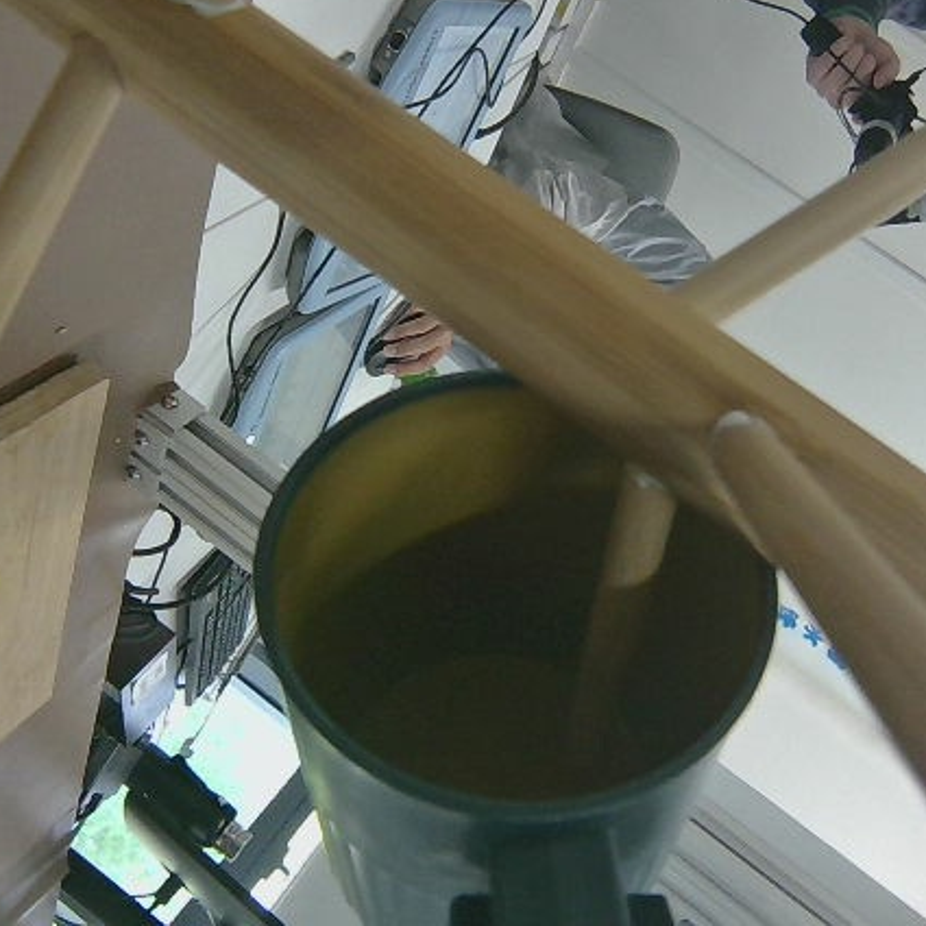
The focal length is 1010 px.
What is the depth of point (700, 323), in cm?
15.3
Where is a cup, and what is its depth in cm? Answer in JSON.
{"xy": [432, 545], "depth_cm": 20.0}
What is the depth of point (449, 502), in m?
0.20
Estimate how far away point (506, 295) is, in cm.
15.1
